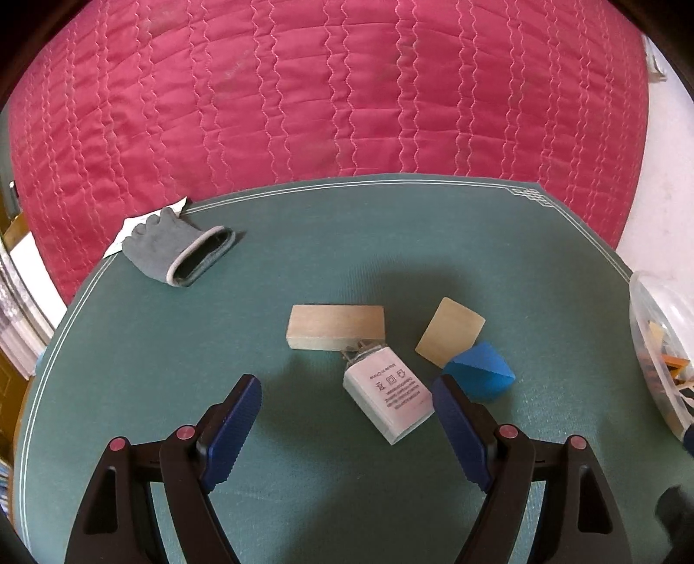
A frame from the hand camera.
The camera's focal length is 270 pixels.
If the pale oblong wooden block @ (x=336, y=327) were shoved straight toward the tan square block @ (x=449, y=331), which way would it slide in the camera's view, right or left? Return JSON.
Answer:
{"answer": "right"}
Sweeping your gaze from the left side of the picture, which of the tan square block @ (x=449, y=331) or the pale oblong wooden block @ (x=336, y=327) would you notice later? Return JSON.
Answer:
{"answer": "the tan square block"}
